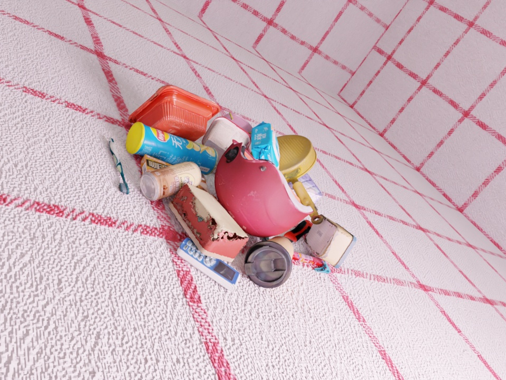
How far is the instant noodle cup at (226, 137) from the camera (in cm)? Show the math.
Edge pixels: (203, 145), (248, 121)
Actual size across the line of sight ≈ 13.0 cm
Size in the image = √((248 - 203)² + (145 - 121)²) = 51 px
Focal length ≈ 480 px
Distance = focal length × actual size / size in the image = 480 × 13.0 / 51 = 122.4 cm
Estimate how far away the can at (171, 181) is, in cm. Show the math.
Edge pixels: (140, 189), (201, 172)
Actual size across the line of sight ≈ 12.6 cm
Size in the image = √((201 - 140)² + (189 - 172)²) = 63 px
Distance = focal length × actual size / size in the image = 480 × 12.6 / 63 = 96.0 cm
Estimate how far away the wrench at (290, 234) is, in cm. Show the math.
Edge pixels: (262, 241), (309, 221)
Actual size across the line of sight ≈ 12.8 cm
Size in the image = √((309 - 262)² + (241 - 221)²) = 51 px
Distance = focal length × actual size / size in the image = 480 × 12.8 / 51 = 120.5 cm
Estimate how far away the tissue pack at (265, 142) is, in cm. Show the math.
Edge pixels: (269, 123), (275, 167)
Actual size across the line of sight ≈ 11.7 cm
Size in the image = √((275 - 269)² + (167 - 123)²) = 44 px
Distance = focal length × actual size / size in the image = 480 × 11.7 / 44 = 127.6 cm
